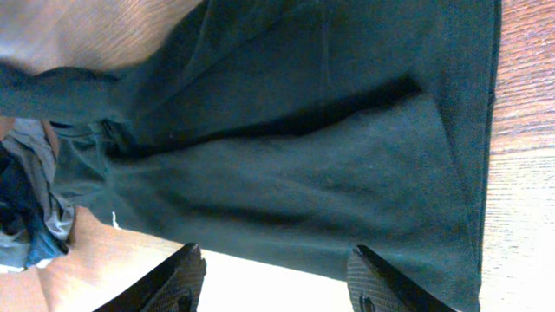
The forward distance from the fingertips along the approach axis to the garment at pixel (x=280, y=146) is 0.140 m.
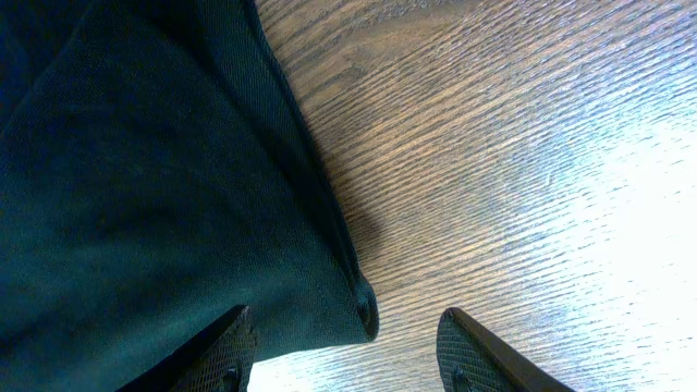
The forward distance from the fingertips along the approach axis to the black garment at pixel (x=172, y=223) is 0.058 m.
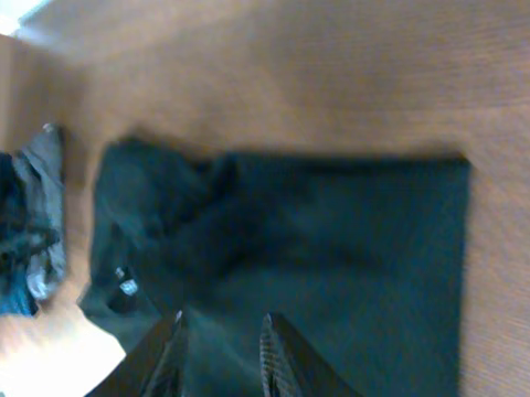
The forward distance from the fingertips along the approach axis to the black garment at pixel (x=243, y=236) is 0.171 m.
